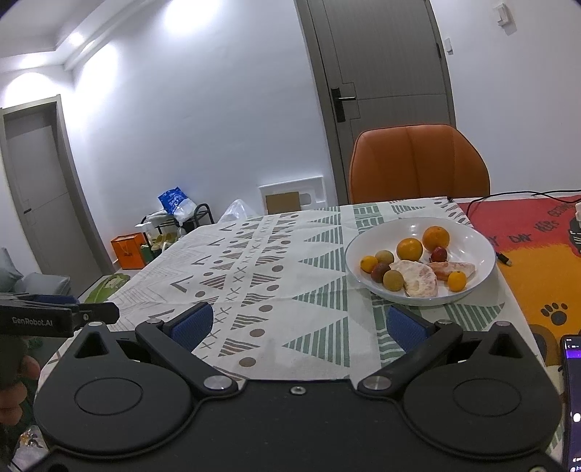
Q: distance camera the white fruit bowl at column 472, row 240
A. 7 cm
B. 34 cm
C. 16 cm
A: B
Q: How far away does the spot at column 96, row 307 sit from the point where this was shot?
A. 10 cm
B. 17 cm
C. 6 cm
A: B
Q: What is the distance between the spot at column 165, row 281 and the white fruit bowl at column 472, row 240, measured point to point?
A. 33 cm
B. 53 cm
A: B
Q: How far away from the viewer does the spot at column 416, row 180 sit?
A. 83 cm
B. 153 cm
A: A
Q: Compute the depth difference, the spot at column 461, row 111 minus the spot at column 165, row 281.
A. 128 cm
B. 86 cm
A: B
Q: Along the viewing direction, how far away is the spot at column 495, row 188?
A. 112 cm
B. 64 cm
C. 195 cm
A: A
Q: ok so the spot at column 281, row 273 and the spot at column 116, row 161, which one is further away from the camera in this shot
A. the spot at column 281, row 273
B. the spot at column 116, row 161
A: B
